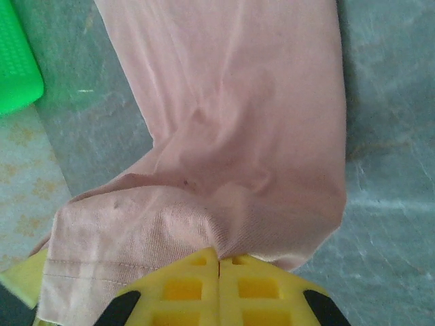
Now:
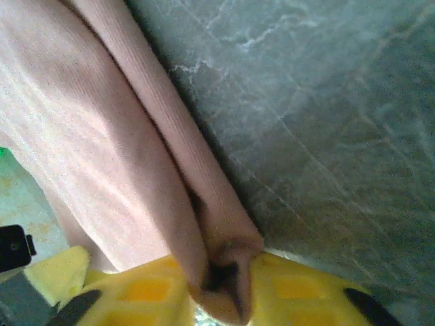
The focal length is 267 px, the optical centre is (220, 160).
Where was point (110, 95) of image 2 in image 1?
out of view
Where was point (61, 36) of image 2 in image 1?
out of view
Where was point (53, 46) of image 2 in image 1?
out of view
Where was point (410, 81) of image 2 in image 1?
out of view
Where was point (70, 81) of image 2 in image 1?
out of view
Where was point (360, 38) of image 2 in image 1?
out of view
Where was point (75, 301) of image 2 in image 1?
on the gripper
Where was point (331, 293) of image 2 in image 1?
on the gripper
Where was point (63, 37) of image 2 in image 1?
out of view
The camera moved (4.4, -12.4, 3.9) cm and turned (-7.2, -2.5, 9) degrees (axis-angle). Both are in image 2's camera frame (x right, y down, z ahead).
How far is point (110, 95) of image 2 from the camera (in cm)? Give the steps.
In image 1: out of view, so can't triangulate
Depth ~ 7.3 cm
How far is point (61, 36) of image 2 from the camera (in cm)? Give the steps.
In image 1: out of view, so can't triangulate
Depth ~ 7.8 cm
